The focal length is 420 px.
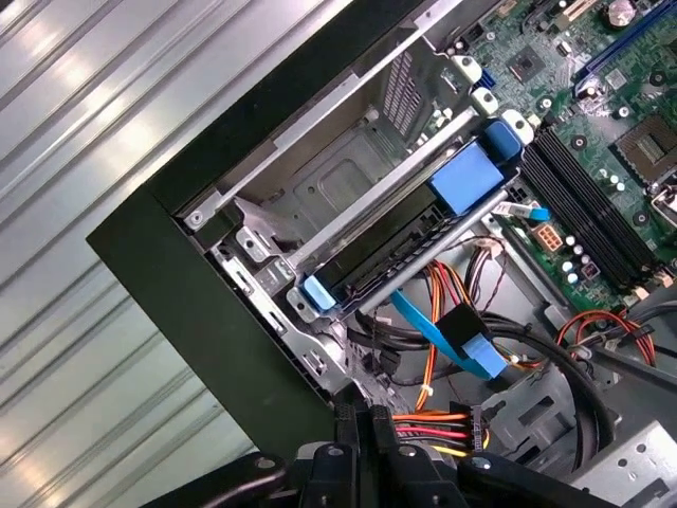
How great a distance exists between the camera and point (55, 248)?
1.170 ft

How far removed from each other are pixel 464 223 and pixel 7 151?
38.4cm

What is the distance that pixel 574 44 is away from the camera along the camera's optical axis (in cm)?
31.5

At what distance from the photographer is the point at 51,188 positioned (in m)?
0.354

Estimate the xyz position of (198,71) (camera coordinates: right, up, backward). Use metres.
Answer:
(-0.117, 0.157, -0.346)

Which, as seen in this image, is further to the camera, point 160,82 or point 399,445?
point 160,82

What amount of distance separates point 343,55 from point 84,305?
31.6 centimetres

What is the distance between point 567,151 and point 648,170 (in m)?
0.064

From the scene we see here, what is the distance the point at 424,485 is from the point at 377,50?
0.158 meters

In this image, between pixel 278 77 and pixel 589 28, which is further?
pixel 589 28

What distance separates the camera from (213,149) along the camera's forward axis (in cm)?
17.1

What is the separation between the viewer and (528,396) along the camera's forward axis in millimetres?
282

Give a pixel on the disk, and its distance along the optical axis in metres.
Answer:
(397, 241), 0.190 metres

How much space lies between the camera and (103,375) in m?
0.358

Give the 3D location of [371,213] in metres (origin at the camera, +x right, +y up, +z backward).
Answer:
(0.015, 0.021, -0.194)

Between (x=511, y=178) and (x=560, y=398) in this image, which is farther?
(x=560, y=398)

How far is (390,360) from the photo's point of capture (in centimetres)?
27.6

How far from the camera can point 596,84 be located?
0.314 m
